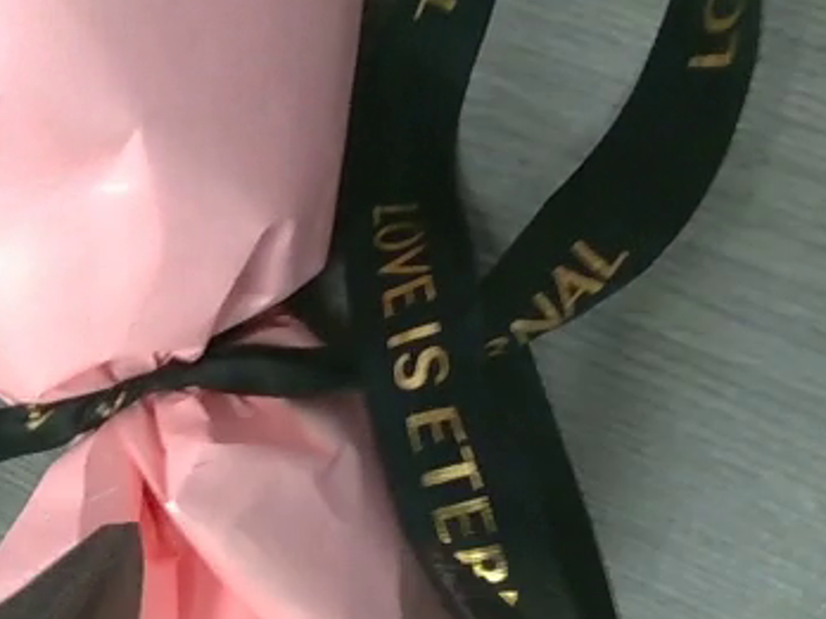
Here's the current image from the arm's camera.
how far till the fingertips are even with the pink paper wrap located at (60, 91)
51mm
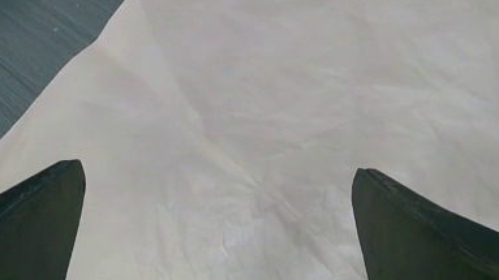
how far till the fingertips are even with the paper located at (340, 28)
222mm
